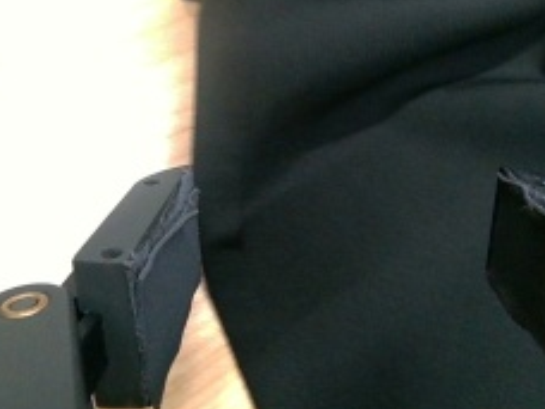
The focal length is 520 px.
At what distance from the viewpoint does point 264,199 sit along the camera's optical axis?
150mm

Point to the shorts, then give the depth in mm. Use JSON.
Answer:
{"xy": [457, 149], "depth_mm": 171}

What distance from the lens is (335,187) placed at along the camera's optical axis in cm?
15.6

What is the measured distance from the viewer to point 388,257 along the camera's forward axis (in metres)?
0.15

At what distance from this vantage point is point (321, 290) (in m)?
0.15

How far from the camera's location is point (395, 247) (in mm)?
155

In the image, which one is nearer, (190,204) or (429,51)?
(190,204)

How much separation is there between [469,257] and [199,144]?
3.52 inches

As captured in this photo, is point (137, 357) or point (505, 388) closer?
point (137, 357)

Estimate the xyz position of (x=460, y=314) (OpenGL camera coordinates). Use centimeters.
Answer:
(5.6, -3.3, -15.3)

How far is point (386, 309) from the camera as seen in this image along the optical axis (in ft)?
0.49

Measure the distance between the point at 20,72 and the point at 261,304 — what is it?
3.42 inches

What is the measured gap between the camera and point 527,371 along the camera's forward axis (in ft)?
0.50

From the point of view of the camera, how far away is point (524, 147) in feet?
0.58

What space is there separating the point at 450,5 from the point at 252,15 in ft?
0.22

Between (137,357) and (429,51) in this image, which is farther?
(429,51)

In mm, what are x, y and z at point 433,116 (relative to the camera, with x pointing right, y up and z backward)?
(55, 30, -172)
